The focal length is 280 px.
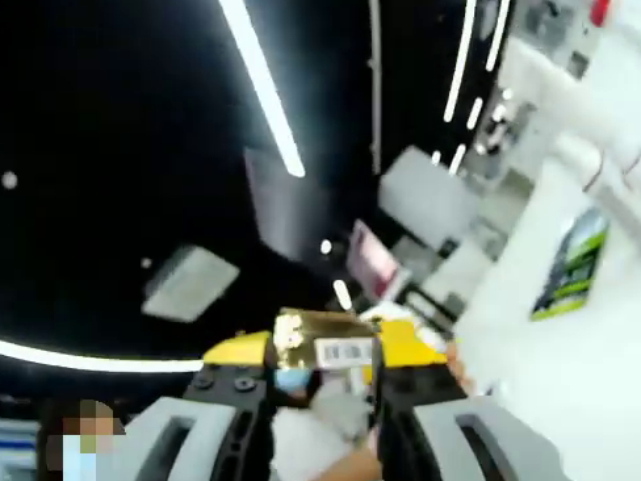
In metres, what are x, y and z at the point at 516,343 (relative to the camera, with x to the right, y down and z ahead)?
(0.241, 0.134, 0.266)

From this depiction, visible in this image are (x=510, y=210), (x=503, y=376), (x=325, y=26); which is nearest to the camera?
(x=503, y=376)

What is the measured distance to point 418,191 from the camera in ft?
14.08

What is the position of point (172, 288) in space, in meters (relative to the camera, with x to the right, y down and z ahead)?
(-1.557, 0.532, 2.633)

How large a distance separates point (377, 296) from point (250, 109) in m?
2.02

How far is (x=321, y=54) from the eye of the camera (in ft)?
7.79

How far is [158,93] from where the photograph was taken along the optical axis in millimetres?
1610

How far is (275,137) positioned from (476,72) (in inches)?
164.23

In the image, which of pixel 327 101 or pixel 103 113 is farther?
pixel 327 101

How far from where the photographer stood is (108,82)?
4.145ft

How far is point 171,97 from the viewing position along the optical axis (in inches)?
67.25

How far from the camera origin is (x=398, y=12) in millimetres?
2396

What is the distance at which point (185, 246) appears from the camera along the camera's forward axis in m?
2.65

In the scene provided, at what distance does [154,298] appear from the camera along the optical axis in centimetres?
249.4

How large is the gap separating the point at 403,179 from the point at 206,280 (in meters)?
3.39

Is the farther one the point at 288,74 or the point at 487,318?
the point at 288,74

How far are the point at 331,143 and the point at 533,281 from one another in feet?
11.21
